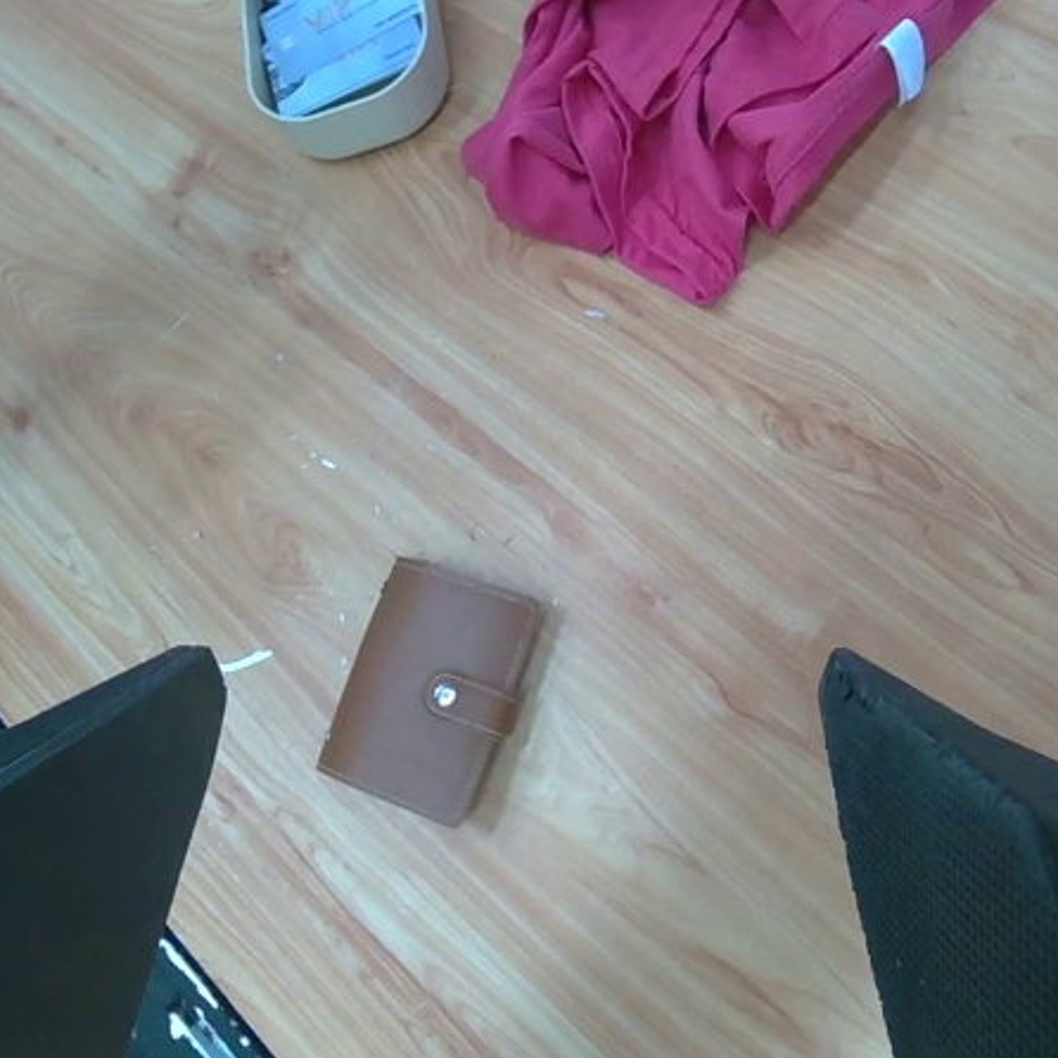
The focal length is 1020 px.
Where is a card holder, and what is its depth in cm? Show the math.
Location: (423, 719)
Edge pixels: (393, 802), (475, 582)
Size in pixels = √((475 − 393)² + (802 − 582)²) = 235 px
True size ≈ 10.2 cm
Distance from the camera = focal length × true size ÷ size in pixels = 1020 × 10.2 ÷ 235 = 44.3 cm
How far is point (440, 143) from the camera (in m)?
0.55
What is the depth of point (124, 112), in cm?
61.5
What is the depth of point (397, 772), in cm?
44.5
